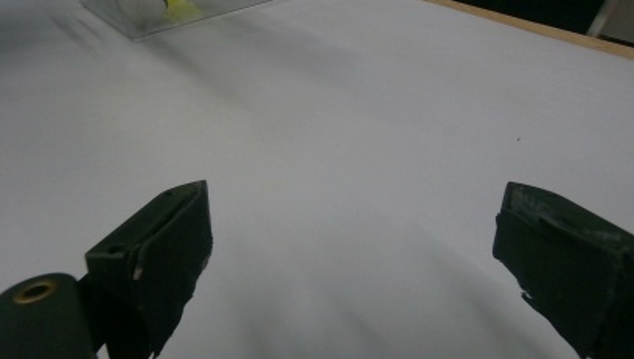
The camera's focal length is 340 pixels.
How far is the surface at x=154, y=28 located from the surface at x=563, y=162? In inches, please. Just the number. 15
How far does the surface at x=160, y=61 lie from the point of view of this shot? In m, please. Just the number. 0.30
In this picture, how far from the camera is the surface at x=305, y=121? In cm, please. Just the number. 24
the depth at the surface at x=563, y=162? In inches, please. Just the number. 8
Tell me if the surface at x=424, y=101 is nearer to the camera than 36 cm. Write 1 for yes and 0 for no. 1
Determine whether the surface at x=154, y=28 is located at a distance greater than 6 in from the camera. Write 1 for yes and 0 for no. 1
